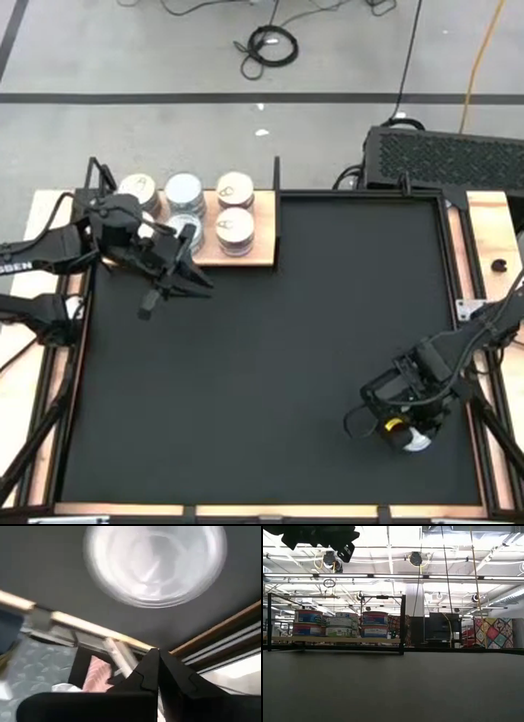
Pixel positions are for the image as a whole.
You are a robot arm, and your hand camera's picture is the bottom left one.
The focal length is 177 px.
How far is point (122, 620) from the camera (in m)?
0.226
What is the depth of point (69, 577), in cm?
17.3
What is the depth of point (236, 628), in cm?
21.7
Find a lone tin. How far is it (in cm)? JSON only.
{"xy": [155, 561], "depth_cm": 15.3}
